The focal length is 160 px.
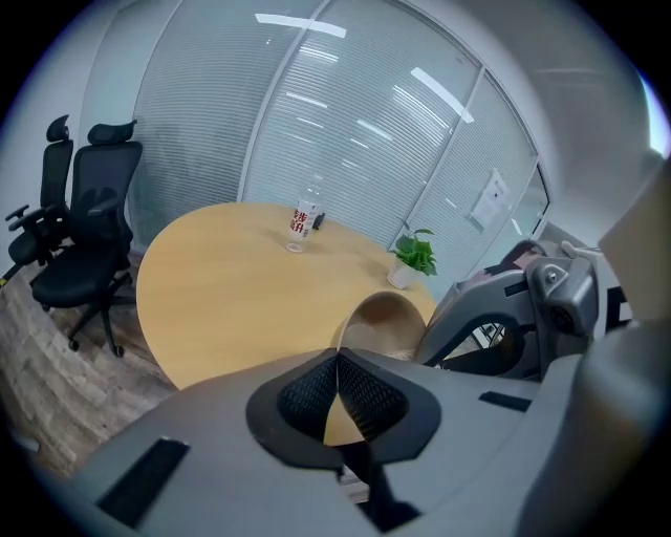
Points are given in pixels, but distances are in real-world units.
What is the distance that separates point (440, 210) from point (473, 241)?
523mm

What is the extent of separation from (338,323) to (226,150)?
1.110 m

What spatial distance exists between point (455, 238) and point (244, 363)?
5.017 ft

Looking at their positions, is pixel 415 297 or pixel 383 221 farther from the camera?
pixel 383 221

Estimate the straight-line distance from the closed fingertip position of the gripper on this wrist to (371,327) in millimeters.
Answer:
55

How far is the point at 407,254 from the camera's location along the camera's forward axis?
481 mm

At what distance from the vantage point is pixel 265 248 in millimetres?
434

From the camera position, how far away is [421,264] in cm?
47.0

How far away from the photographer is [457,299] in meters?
0.093

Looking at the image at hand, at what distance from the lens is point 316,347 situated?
10.09 inches

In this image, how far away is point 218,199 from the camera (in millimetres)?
849

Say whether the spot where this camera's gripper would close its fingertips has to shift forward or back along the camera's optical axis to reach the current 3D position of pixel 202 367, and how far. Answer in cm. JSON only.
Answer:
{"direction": "forward", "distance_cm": 4.5}

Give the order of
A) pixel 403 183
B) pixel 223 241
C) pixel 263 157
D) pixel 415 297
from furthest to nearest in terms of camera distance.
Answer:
pixel 403 183
pixel 263 157
pixel 415 297
pixel 223 241

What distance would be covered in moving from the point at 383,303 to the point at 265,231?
49.3cm

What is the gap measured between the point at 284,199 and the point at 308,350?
90.7cm

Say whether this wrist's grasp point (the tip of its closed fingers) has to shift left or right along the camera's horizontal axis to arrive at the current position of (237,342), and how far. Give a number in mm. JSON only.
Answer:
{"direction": "left", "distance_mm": 157}

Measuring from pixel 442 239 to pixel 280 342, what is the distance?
1.362 metres

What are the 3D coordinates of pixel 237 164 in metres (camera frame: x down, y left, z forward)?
(-0.632, 0.581, 0.752)

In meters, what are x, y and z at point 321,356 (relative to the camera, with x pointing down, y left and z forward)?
(0.058, 0.009, 0.099)

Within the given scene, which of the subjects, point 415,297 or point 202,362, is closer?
point 202,362

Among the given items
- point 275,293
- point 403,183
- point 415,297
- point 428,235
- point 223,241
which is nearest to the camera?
point 275,293

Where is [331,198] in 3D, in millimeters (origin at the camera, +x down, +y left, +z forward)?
(-441, 20, 928)

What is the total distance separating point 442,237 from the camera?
3.680 feet

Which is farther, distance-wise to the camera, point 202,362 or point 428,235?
point 428,235

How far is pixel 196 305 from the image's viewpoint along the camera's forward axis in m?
0.216

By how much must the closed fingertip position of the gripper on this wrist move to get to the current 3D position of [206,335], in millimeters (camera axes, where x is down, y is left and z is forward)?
(45, 203, 81)

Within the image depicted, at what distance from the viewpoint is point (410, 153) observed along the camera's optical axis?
0.800 metres
